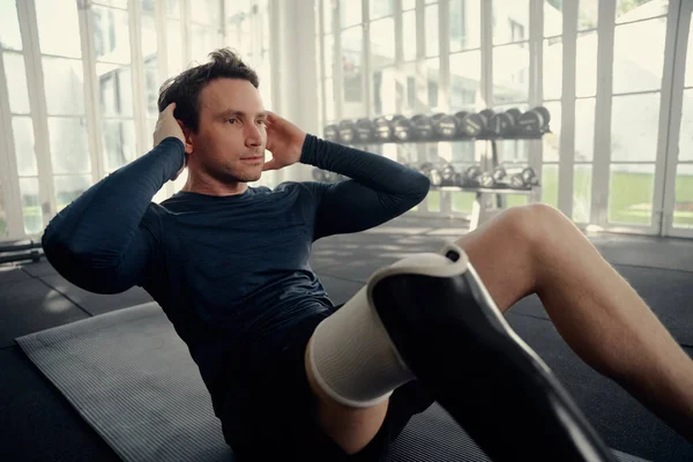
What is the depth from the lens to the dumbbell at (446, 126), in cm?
390.8
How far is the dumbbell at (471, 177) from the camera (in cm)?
380.1
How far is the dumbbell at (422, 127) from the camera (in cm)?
405.7
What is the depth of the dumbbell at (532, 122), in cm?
351.8
